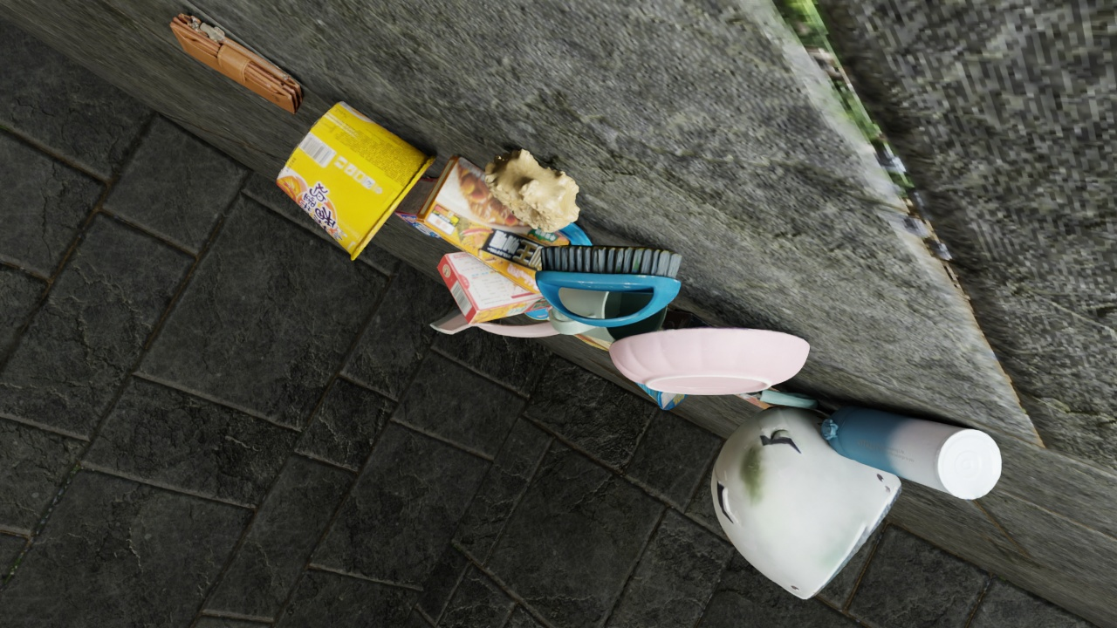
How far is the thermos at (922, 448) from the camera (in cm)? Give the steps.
Opposite edges: (821, 427), (1001, 472)
True span parallel to the image plane ≈ 19.2 cm
Span in the image = sqrt((1001 - 821)^2 + (472 - 427)^2) = 186 px
Focal length ≈ 800 px
Depth = focal length * true span / span in the image = 800 * 19.2 / 186 = 82.6 cm
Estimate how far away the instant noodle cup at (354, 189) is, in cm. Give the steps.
Opposite edges: (385, 128), (312, 219)
True span parallel to the image plane ≈ 12.0 cm
Span in the image = sqrt((385 - 312)^2 + (219 - 128)^2) = 117 px
Depth = focal length * true span / span in the image = 800 * 12.0 / 117 = 82.1 cm
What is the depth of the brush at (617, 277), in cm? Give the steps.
Opposite edges: (536, 281), (680, 286)
True span parallel to the image plane ≈ 12.8 cm
Span in the image = sqrt((680 - 536)^2 + (286 - 281)^2) = 144 px
Depth = focal length * true span / span in the image = 800 * 12.8 / 144 = 71.1 cm
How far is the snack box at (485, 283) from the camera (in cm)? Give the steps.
Opposite edges: (443, 256), (547, 315)
True span parallel to the image plane ≈ 13.2 cm
Span in the image = sqrt((547 - 443)^2 + (315 - 256)^2) = 120 px
Depth = focal length * true span / span in the image = 800 * 13.2 / 120 = 88.0 cm
